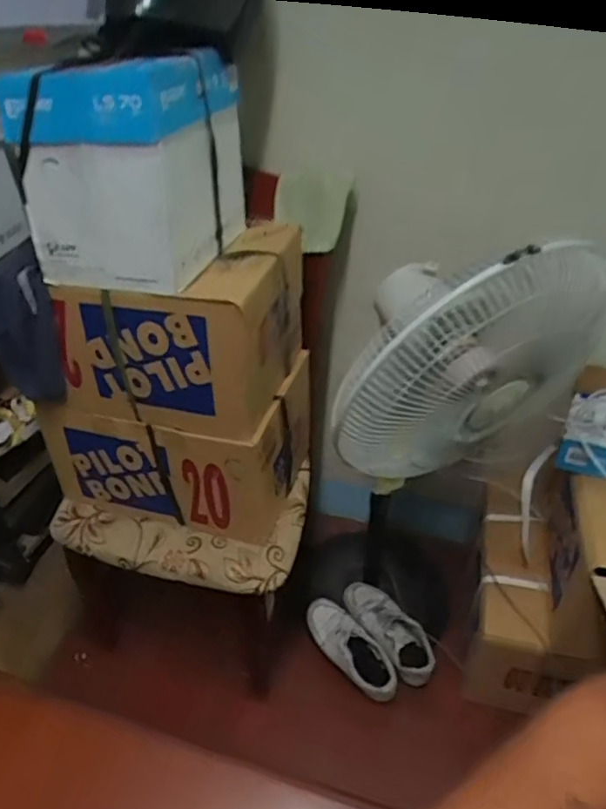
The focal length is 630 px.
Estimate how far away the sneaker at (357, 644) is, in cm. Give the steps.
Edge pixels: (308, 606), (394, 696)
Physical span across the line of sight: about 27.6 cm
Apparent span = sqrt((394 - 308)^2 + (696 - 606)^2) = 124 px
Depth = focal length * physical span / apparent span = 630 * 27.6 / 124 = 140.2 cm
